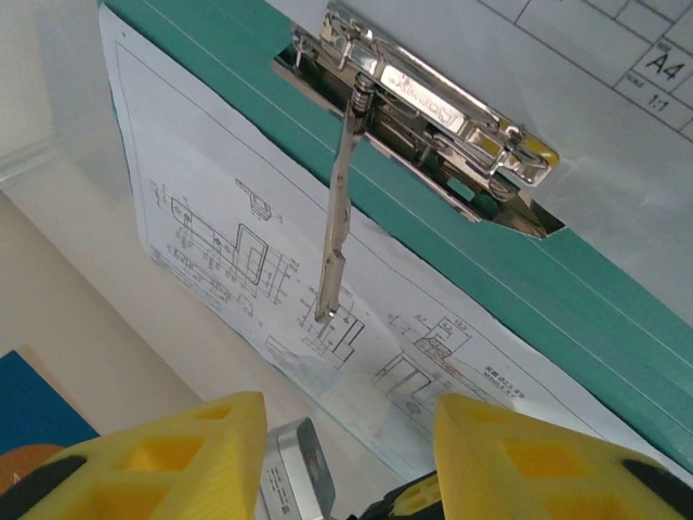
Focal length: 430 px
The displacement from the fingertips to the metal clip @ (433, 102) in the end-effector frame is 2.2cm to the right, 5.9cm up and 5.0cm forward.
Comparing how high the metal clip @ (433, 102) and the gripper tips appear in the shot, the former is higher.
